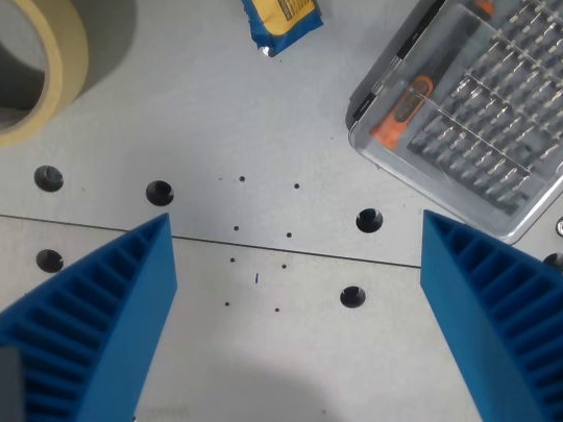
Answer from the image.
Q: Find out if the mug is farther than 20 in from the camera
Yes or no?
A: no mug in this image
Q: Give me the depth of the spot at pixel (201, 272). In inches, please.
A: 17.2 in
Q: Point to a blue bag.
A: (275, 4)
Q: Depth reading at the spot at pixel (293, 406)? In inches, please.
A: 19.0 in
